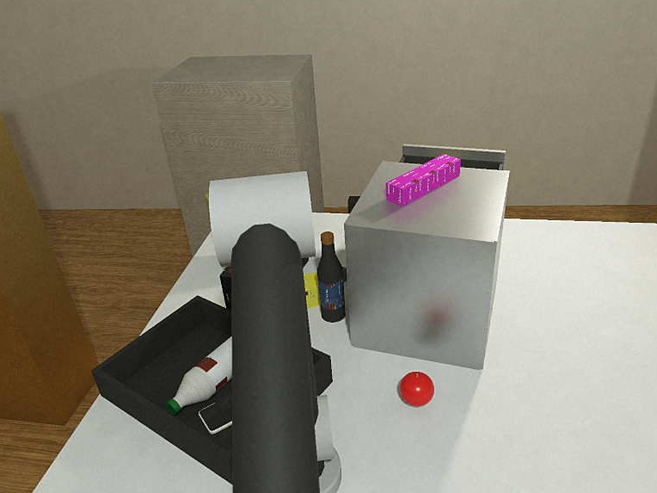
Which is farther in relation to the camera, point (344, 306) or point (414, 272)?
point (344, 306)

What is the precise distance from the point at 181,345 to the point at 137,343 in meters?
0.12

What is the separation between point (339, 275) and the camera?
1309 mm

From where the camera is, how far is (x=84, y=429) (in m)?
1.14

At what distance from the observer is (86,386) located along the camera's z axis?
8.203 ft

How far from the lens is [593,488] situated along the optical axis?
959 millimetres

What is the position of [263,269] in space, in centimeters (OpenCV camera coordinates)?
(-6.9, 2.5, 60.0)

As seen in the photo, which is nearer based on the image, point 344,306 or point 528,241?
point 344,306

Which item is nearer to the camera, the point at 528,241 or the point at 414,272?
the point at 414,272

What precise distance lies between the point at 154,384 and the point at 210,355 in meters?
0.15

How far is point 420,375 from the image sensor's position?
1120mm

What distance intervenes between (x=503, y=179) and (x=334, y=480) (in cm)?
72.0

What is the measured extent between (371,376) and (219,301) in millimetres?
478

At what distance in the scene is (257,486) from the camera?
492 millimetres

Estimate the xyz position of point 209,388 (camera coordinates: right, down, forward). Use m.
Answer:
(-0.242, 0.289, 1.151)

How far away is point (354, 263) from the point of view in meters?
1.17

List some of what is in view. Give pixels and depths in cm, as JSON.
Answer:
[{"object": "box", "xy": [422, 180], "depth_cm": 118.1}, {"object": "bottle", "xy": [330, 281], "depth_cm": 130.6}]

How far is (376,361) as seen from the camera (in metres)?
1.25
